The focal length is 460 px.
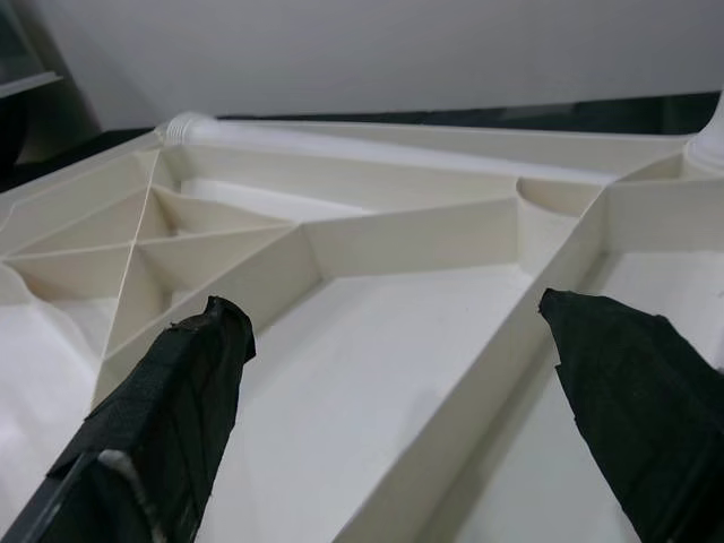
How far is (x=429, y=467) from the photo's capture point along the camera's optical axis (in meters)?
0.13

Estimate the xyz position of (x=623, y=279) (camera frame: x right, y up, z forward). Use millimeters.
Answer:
(106, -3, 196)

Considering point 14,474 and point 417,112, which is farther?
point 417,112

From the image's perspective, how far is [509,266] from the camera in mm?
219

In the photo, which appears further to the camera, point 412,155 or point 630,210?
point 412,155

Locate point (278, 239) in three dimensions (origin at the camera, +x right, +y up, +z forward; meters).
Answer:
(-0.045, 0.016, 0.225)

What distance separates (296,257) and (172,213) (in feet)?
0.46

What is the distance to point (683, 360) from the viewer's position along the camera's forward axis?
0.07 metres

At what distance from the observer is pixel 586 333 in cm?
8.7

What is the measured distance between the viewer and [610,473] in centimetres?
8.0

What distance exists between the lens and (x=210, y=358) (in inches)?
3.18

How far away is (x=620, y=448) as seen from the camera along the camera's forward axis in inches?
3.02

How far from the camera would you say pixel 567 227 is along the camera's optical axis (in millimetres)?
193

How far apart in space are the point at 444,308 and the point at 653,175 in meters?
0.11

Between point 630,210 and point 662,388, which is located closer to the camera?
point 662,388

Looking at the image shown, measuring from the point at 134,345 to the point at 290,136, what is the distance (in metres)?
0.22

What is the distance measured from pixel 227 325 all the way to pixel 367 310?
12.8cm
